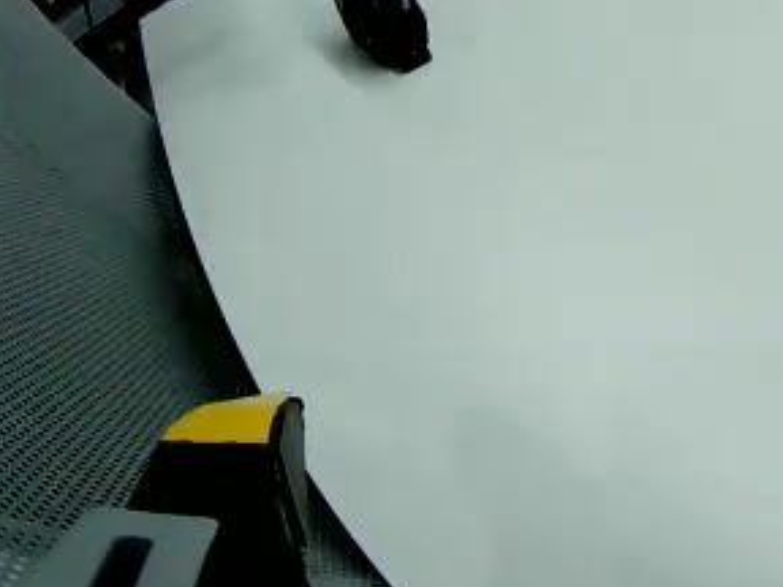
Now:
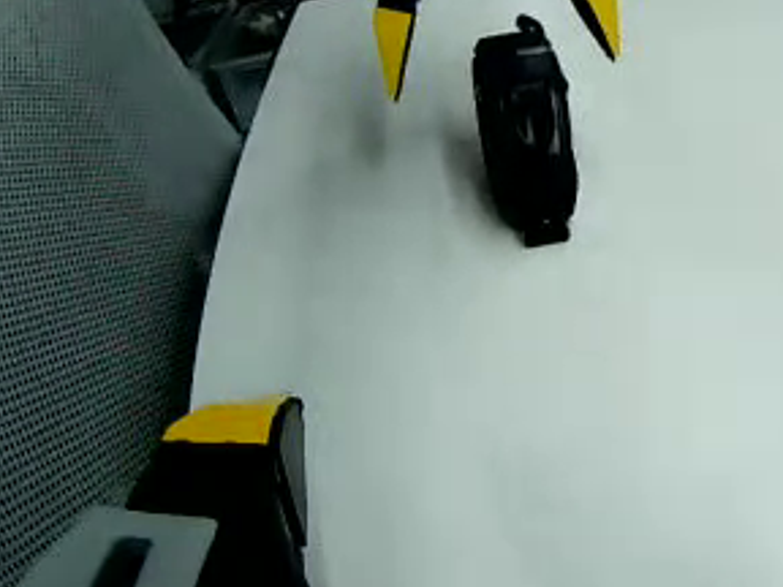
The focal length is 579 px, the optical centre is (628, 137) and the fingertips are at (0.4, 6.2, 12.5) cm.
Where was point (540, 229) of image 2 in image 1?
[410, 59]
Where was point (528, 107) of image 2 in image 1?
out of view
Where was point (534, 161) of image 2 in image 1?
[393, 19]
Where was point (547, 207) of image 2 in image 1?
[411, 45]
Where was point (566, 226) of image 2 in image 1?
[428, 51]
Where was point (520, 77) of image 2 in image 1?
out of view
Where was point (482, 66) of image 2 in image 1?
out of view
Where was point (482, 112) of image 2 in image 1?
[344, 2]
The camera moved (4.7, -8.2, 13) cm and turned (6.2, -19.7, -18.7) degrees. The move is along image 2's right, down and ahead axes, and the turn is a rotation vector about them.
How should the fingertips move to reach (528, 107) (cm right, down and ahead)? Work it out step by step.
Match in image 1: out of view, so can't triangulate
Depth ≈ 27.3 cm
Right of the camera = (x - centre x) · depth / focal length = (528 - 628) · 27.3 / 579 = -4.7 cm
Down from the camera = (y - centre y) · depth / focal length = (107 - 137) · 27.3 / 579 = -1.4 cm
Offset = (right, down, depth) - fingertips = (-4.7, -1.4, 27.3) - (0.4, 6.2, 12.5) = (-5.1, -7.6, 14.8) cm
Would closing now pinch that exact spot? no
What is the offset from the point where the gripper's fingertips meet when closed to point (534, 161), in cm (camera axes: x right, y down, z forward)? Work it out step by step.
Match in image 1: (393, 19)
Lens distortion: too large to triangulate
Depth ≈ 27.7 cm
Right of the camera = (x - centre x) · depth / focal length = (534 - 628) · 27.7 / 579 = -4.5 cm
Down from the camera = (y - centre y) · depth / focal length = (161 - 137) · 27.7 / 579 = 1.1 cm
Offset = (right, down, depth) - fingertips = (-4.5, 1.1, 27.7) - (0.4, 6.2, 12.5) = (-4.9, -5.1, 15.2) cm
Would closing now pinch that exact spot? no
